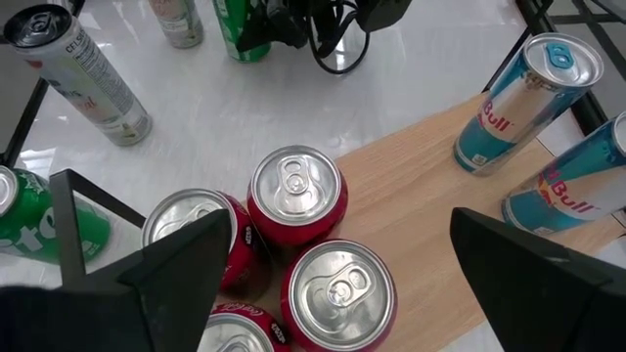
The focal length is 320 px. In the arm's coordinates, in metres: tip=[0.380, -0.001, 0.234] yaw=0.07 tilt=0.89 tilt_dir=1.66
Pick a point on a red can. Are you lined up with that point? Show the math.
Red can: pixel (337, 293)
Where the gripper would land if it went straight down: (335, 277)
Offset right in the image: about 0.000 m
Offset up in the image: about -0.008 m
Image right, in the arm's axes = (cos(yaw), sin(yaw)) = (cos(0.07), sin(0.07)) = (0.998, 0.070)
Image up, in the arm's axes = (-sin(yaw), cos(yaw)) = (-0.070, 0.998)
Move = offset right * image right + offset up * image up = 0.000 * (0.998, 0.070) + (-0.008) * (-0.070, 0.998) = (0.001, -0.008) m
New position = tip + move = (0.380, -0.001) + (0.001, -0.008) = (0.381, -0.009) m
Length of the move = sqrt(0.001^2 + (-0.008)^2) = 0.008 m
Lined up (within 0.02 m)? 0.008 < 0.02, so yes
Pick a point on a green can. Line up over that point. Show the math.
Green can: pixel (26, 216)
Where the gripper would land if it went straight down: (335, 277)
Offset right in the image: about -0.241 m
Offset up in the image: about 0.056 m
Image right, in the arm's axes = (cos(yaw), sin(yaw)) = (cos(0.07), sin(0.07)) = (0.998, 0.070)
Image up, in the arm's axes = (-sin(yaw), cos(yaw)) = (-0.070, 0.998)
Move = offset right * image right + offset up * image up = -0.241 * (0.998, 0.070) + 0.056 * (-0.070, 0.998) = (-0.244, 0.039) m
New position = tip + move = (0.380, -0.001) + (-0.244, 0.039) = (0.136, 0.038) m
Length of the move = sqrt((-0.244)^2 + 0.039^2) = 0.247 m
Already lined up (within 0.02 m)? 0.247 >= 0.02, so no
